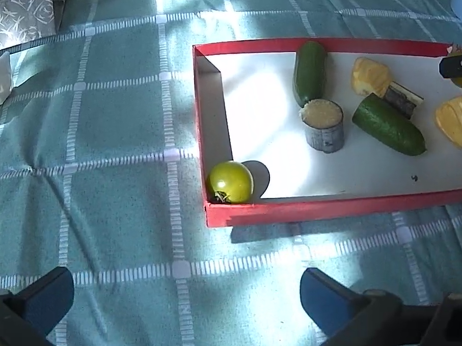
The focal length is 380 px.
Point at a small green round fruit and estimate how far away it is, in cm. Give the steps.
Position in the image: (231, 179)
Opposite edges: (207, 182), (252, 182)
Span in the image = 252 - 207 = 45 px
Actual span: about 3.3 cm
Distance = focal length * actual span / span in the image = 380 * 3.3 / 45 = 27.9 cm
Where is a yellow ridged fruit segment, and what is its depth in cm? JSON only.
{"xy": [458, 117], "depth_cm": 29.2}
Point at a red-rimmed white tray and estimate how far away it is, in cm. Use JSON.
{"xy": [248, 121], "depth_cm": 33.8}
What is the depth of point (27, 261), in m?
0.278
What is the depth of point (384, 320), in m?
0.076
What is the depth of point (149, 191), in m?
0.304
